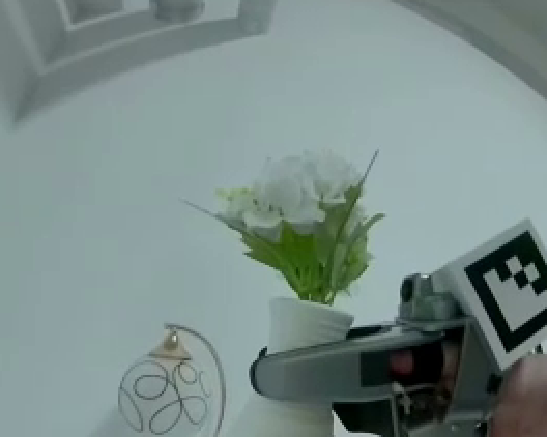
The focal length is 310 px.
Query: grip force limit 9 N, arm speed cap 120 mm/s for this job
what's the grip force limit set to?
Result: The grip force limit is 9 N.
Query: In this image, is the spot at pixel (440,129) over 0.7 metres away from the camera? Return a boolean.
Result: True
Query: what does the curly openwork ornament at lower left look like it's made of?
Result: Thin metal wire
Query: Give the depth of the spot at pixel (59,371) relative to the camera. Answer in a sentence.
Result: I'd estimate 0.457 metres.
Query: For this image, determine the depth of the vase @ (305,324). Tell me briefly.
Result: 0.181 metres or so.
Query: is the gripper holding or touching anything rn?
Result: Yes, its jaws are at the neck of the white vase and appear to be gripping it.
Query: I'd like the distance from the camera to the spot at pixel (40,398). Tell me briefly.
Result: Looks like 0.427 metres.
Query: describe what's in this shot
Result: A gripper with a black-and-white marker on it is at a white vase of white flowers and green leaves, with a curly wire ornament to the left and a pale wall behind.
